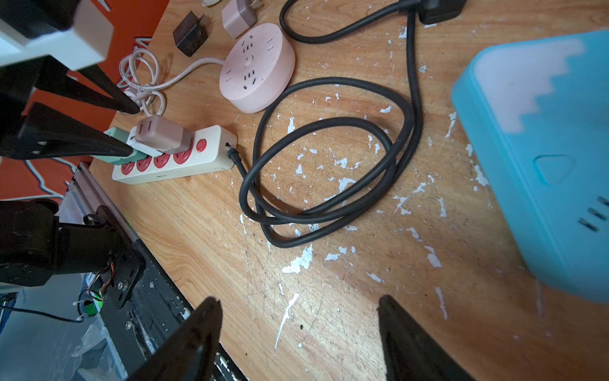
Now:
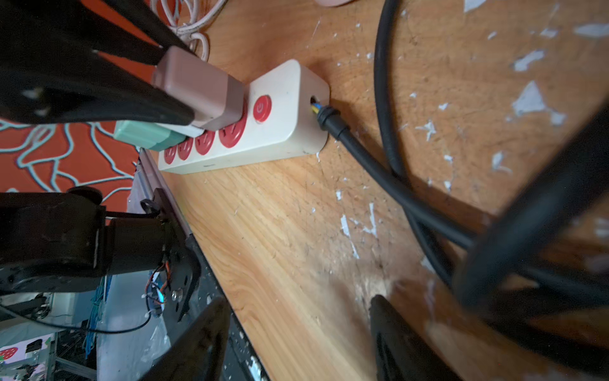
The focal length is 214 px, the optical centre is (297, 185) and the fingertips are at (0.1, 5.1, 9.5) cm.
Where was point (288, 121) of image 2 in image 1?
[214, 152]
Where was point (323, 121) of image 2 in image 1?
[229, 155]
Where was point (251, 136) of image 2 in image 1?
[194, 158]
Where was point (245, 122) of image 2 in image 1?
[191, 151]
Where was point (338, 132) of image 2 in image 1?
[235, 161]
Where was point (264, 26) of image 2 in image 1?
[208, 105]
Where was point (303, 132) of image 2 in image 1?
[222, 158]
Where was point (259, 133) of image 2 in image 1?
[198, 157]
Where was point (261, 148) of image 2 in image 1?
[199, 165]
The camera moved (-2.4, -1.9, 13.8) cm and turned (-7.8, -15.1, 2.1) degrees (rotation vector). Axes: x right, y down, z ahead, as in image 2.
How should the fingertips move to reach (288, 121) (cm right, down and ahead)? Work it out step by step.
Match in image 1: (214, 152)
Lens distortion: small, but non-square pixels can throw off triangulation
Depth ≈ 11.5 cm
Right of the camera ≈ -0.5 cm
Down from the camera ≈ -3.2 cm
Offset = (right, down, depth) - fingertips = (-0.5, -3.2, 11.5) - (0.1, 5.1, 9.5) = (-0.6, -8.3, 2.0) cm
Between the fingers? no
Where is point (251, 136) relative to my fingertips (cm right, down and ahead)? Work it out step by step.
Match in image 1: (194, 158)
Lens distortion: small, but non-square pixels can throw off triangulation
Depth ≈ 13.5 cm
Right of the camera ≈ -2.9 cm
Down from the camera ≈ -2.9 cm
Offset = (right, down, depth) - fingertips = (-2.9, -2.9, 13.5) - (0.1, 5.1, 9.5) = (-3.0, -8.0, 4.0) cm
Between the fingers? no
